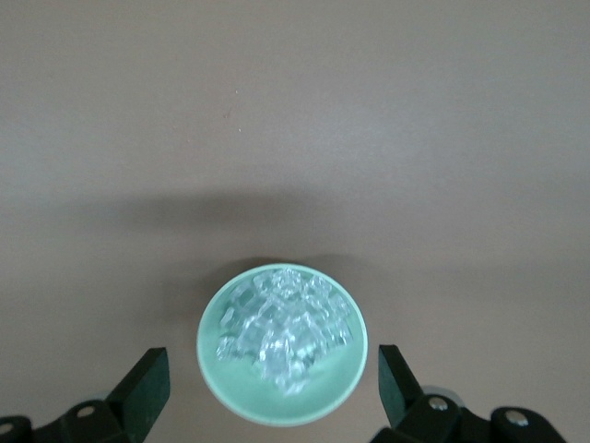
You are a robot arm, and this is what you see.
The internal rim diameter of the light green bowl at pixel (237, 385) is 126 millimeters.
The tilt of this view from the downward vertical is 7 degrees.
